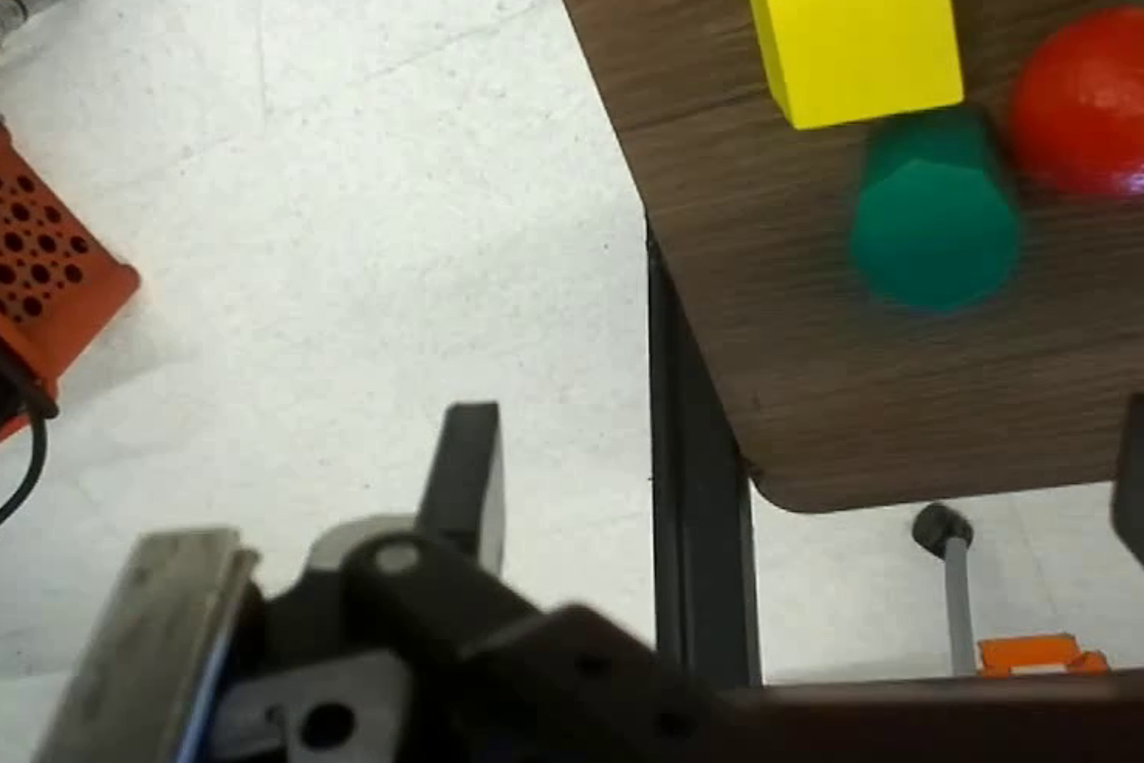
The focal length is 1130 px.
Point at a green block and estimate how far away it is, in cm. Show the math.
Position in the image: (938, 226)
Edge pixels: (905, 118), (953, 309)
Size in pixels = √((953 − 905)² + (309 − 118)²) = 197 px
Real size ≈ 4.7 cm
Depth = focal length × real size ÷ size in pixels = 1130 × 4.7 ÷ 197 = 27.0 cm
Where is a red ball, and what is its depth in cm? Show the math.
Position in the image: (1116, 82)
Edge pixels: (1105, 196), (1124, 8)
Size in pixels = √((1124 − 1105)² + (196 − 8)²) = 189 px
Real size ≈ 4.0 cm
Depth = focal length × real size ÷ size in pixels = 1130 × 4.0 ÷ 189 = 23.9 cm
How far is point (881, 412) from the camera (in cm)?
34.2
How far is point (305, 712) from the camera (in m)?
0.110
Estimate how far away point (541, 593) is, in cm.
143.6
